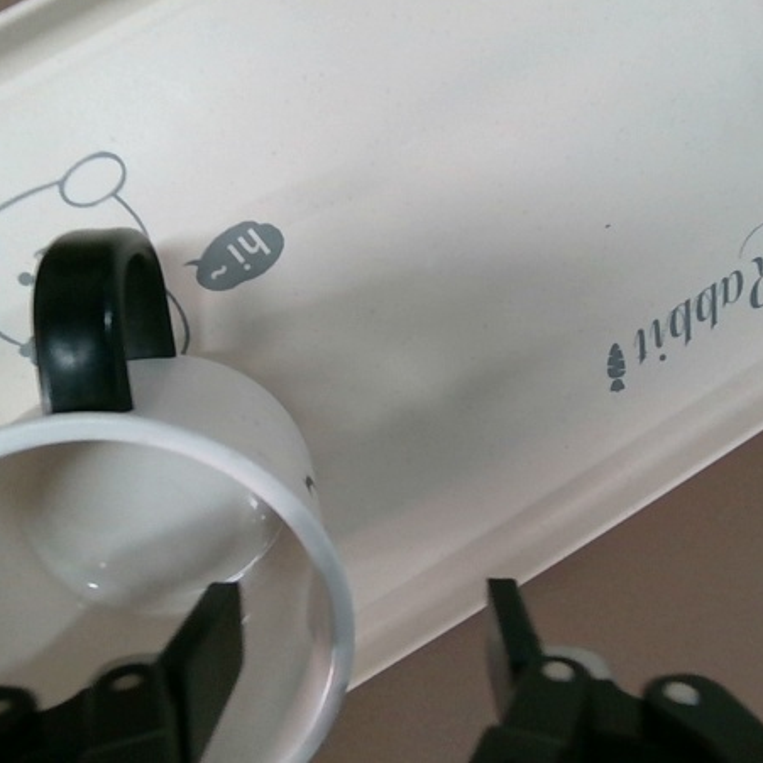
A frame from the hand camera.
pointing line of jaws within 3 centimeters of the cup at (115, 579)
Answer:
no
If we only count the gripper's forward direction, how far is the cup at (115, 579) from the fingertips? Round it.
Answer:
about 4 centimeters
